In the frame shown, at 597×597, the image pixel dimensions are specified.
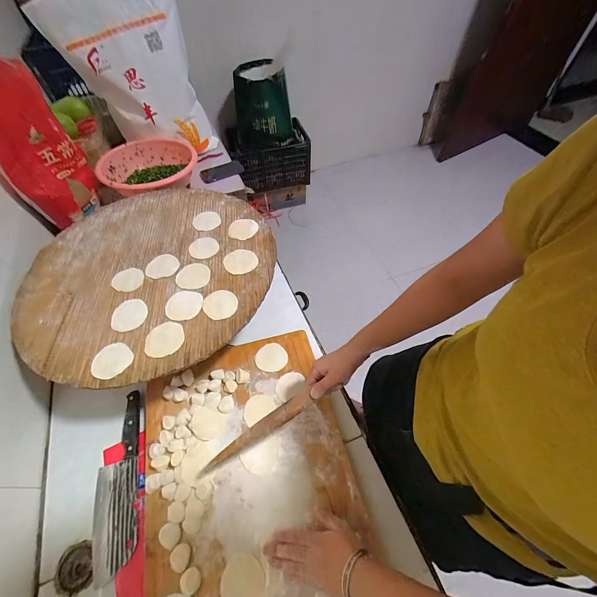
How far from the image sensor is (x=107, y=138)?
978 millimetres

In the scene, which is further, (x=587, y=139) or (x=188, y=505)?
(x=188, y=505)

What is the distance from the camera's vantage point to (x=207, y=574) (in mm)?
442

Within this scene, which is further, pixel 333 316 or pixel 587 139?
pixel 333 316

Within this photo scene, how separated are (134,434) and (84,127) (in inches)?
38.94

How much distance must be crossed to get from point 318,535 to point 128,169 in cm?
116.8

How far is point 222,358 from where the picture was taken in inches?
25.17

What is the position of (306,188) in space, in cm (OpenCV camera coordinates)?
(4.8, -77.6, 200.4)

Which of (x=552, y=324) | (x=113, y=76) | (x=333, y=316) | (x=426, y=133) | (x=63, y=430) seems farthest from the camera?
(x=426, y=133)

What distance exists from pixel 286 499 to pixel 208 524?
13.7 centimetres

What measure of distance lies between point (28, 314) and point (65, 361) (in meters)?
0.158

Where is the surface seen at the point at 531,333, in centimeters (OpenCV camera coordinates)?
(18.7, 2.8, 23.8)

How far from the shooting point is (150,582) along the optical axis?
0.439 m

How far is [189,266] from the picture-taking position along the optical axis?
614 mm

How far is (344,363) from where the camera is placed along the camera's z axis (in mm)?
494

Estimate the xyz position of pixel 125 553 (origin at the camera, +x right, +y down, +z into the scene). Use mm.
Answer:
(-291, 428, 466)

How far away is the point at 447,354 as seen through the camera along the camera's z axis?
44.4 cm

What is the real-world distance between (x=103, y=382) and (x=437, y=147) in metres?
2.660

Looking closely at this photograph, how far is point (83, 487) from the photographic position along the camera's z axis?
534mm

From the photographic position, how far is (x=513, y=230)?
0.998 ft

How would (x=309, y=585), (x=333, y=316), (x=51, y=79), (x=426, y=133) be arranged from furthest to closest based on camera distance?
(x=426, y=133), (x=333, y=316), (x=51, y=79), (x=309, y=585)

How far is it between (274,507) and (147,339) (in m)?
0.373

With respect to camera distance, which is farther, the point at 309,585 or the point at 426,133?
the point at 426,133
